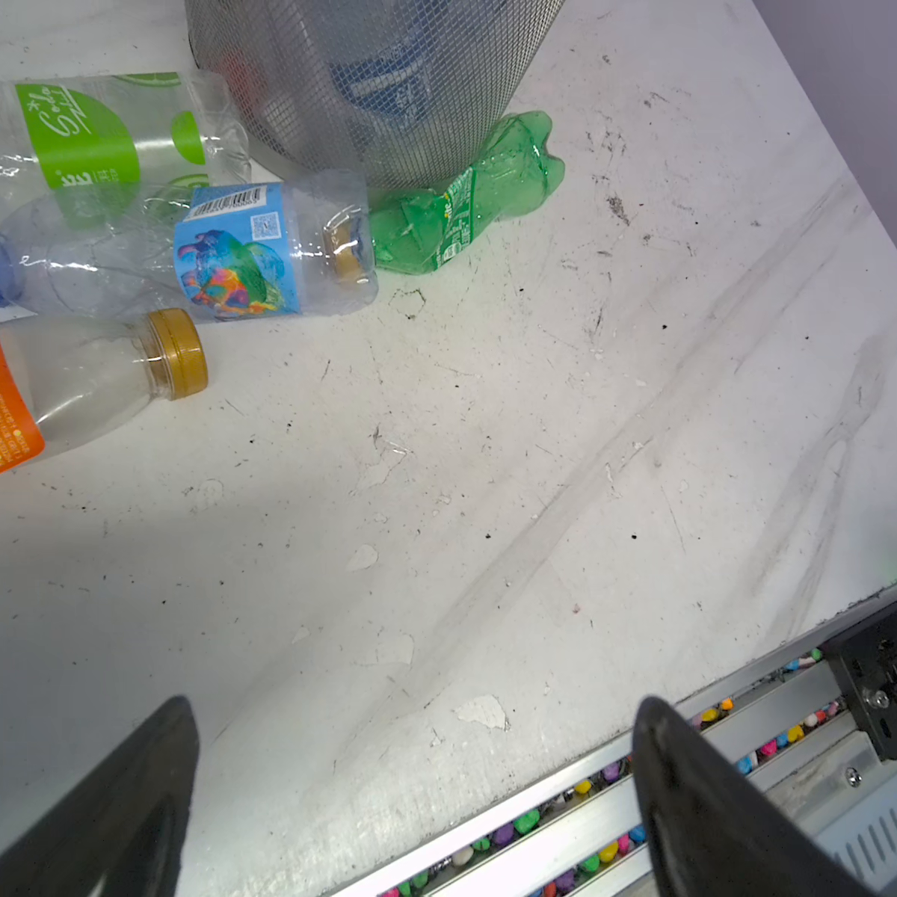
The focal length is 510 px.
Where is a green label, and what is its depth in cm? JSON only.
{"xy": [81, 141], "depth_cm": 23.5}
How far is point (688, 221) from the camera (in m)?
0.439
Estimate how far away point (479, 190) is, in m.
0.302
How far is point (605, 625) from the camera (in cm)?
29.6
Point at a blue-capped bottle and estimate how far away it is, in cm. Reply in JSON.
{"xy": [116, 250], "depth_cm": 24.8}
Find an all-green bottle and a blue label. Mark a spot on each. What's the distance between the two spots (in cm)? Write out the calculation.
All-green bottle: at (426, 226), depth ≈ 29.3 cm
Blue label: at (232, 235), depth ≈ 21.7 cm
Gap in the image plane ≈ 9.1 cm
Depth gap = 29.3 - 21.7 = 7.6 cm
Distance = √(gap in the image plane² + depth gap²) = √(9.1² + 7.6²) = 11.9 cm
